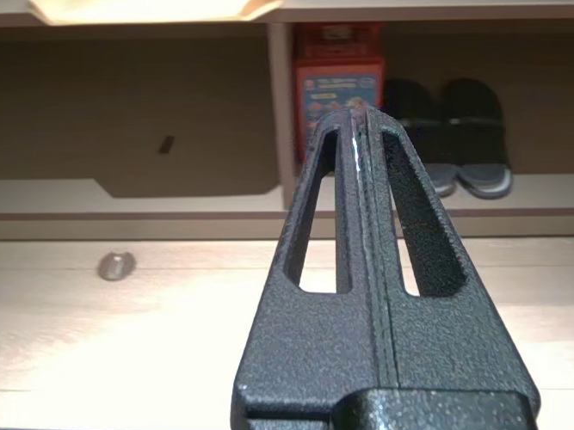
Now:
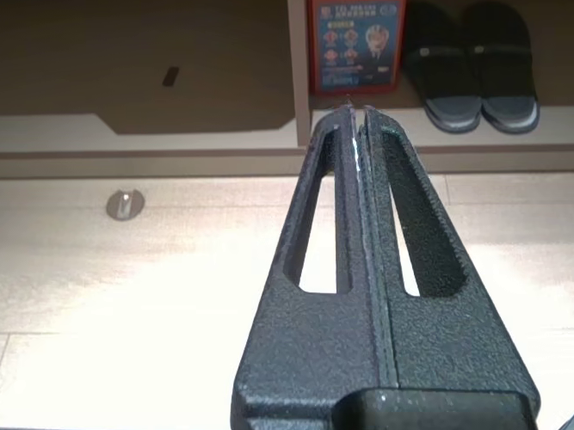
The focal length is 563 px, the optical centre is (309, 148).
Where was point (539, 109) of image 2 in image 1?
[512, 176]
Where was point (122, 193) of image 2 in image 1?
[114, 255]
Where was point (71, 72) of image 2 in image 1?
[73, 141]
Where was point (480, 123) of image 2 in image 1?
[456, 189]
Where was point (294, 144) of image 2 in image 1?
[280, 207]
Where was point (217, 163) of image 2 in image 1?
[206, 226]
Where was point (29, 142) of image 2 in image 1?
[28, 204]
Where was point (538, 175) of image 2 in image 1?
[514, 240]
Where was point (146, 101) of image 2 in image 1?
[142, 167]
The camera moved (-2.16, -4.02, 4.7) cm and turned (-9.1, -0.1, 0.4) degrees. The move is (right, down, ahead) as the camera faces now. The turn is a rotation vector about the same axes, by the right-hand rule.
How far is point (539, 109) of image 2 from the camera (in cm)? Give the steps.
In image 1: (512, 176)
Lens distortion: small
With the camera's turn undone = (512, 176) rotated by (9.1, 0.1, -0.4) degrees = (514, 85)
Shift in x = 514 - 539 = -25 px
Pixels from centre = 514 - 309 = 205 px
Depth = (focal length * move right - pixels from centre * move ahead) / shift = (563 * (-2.16) - 205 * 4.7) / (-25) = (-1216.08 - 963.5) / (-25) = -2179.58 / (-25) = 87.2 cm
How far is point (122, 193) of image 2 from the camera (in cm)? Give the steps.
In image 1: (114, 255)
Lens distortion: small
With the camera's turn undone = (114, 255) rotated by (9.1, 0.1, -0.4) degrees = (119, 166)
Shift in y = 166 - 193 = -27 px
Pixels from centre = 166 - 148 = 18 px
Depth = (focal length * move down - pixels from centre * move ahead) / shift = (563 * (-4.02) - 18 * 4.7) / (-27) = (-2263.26 - 84.6) / (-27) = -2347.86 / (-27) = 87.0 cm
